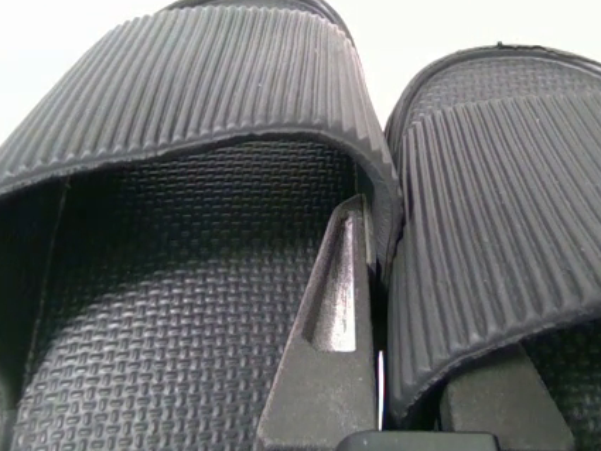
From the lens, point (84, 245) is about 0.117 m away.
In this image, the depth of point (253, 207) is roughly 0.130 m.
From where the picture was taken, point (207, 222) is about 0.129 m away.
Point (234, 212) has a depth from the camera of 0.130 m.
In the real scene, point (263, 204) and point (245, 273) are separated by 0.023 m, point to point.
